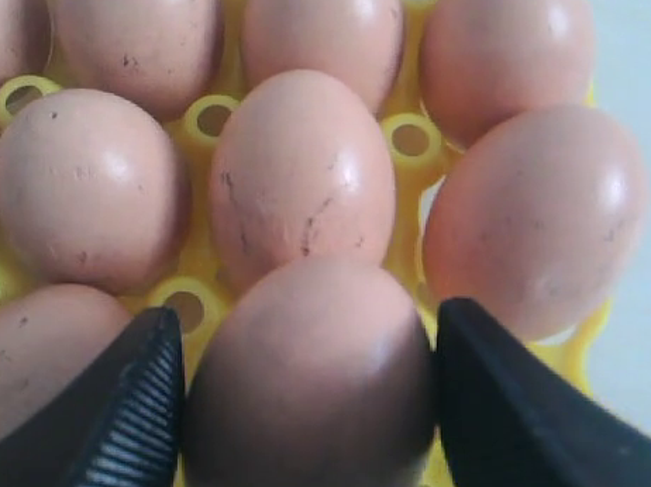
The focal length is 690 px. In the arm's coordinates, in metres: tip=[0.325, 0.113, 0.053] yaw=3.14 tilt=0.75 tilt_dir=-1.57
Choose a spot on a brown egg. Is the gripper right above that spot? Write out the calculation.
Brown egg: at (309, 414)
Spot straight below the gripper: (307, 357)
Offset right in the image ≈ -0.001 m
Offset up in the image ≈ -0.010 m
Image right, in the arm's axes = (cos(yaw), sin(yaw)) = (cos(3.14), sin(3.14)) = (-1.000, 0.002)
Image up, in the arm's axes = (-sin(yaw), cos(yaw)) = (-0.002, -1.000)
Move = offset right * image right + offset up * image up = -0.001 * (-1.000, 0.002) + (-0.010) * (-0.002, -1.000) = (0.001, 0.010) m
Goal = tip + move = (0.325, 0.113) + (0.001, 0.010) = (0.326, 0.123) m
Length of the move = sqrt(0.001^2 + 0.010^2) = 0.010 m
Lined up (within 0.02 m)? 0.010 < 0.02, so yes
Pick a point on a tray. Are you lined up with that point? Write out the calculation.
Tray: at (207, 120)
Spot straight below the gripper: (307, 357)
Offset right in the image ≈ -0.024 m
Offset up in the image ≈ 0.061 m
Image right, in the arm's axes = (cos(yaw), sin(yaw)) = (cos(3.14), sin(3.14)) = (-1.000, 0.002)
Image up, in the arm's axes = (-sin(yaw), cos(yaw)) = (-0.002, -1.000)
Move = offset right * image right + offset up * image up = -0.024 * (-1.000, 0.002) + 0.061 * (-0.002, -1.000) = (0.024, -0.061) m
Goal = tip + move = (0.325, 0.113) + (0.024, -0.061) = (0.349, 0.052) m
Length of the move = sqrt(0.024^2 + (-0.061)^2) = 0.066 m
Lined up (within 0.02 m)? 0.066 >= 0.02, so no
